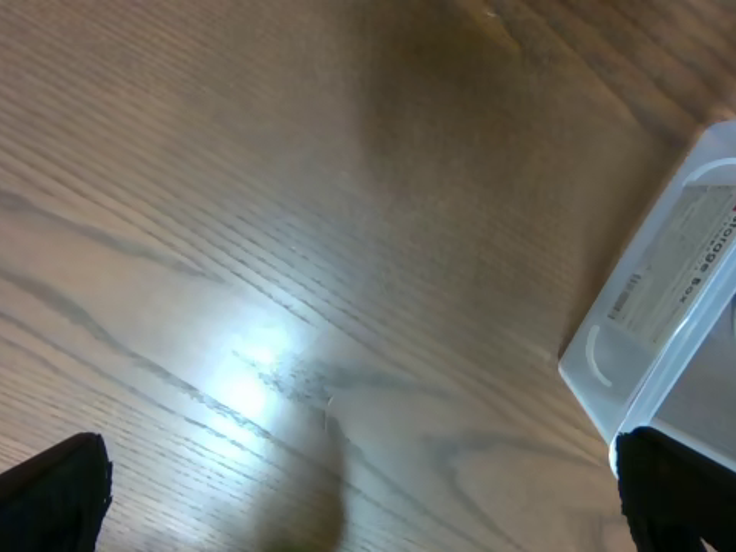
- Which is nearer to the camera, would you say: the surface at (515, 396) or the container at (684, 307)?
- Of the surface at (515, 396) and the container at (684, 307), nearest the camera position is the container at (684, 307).
